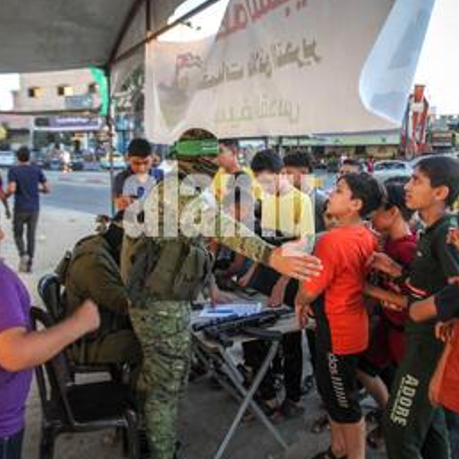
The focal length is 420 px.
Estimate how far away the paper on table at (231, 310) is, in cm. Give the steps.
Endpoints: (199, 311), (263, 309)
Actual size ≈ 38.3 cm
Size in pixels = √((263 − 199)² + (311 − 309)²) = 64 px
Depth = focal length × actual size / size in pixels = 420 × 38.3 / 64 = 251.3 cm
